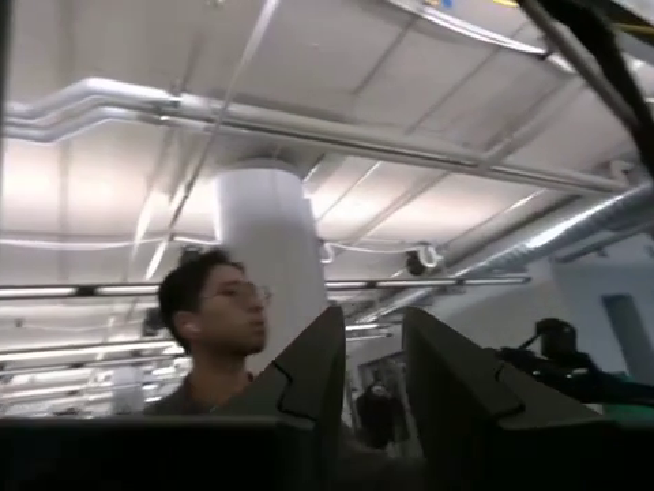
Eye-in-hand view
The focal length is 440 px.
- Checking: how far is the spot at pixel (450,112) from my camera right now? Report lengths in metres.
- Roughly 3.078 metres.
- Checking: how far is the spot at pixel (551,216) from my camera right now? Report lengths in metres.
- Roughly 4.887 metres.
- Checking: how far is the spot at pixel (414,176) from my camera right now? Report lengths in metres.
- Roughly 3.842 metres.
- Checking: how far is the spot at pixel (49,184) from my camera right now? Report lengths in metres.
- Roughly 2.955 metres.
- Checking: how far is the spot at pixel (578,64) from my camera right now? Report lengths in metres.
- Roughly 0.726 metres.
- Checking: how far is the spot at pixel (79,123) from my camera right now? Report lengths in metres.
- Roughly 2.226 metres.
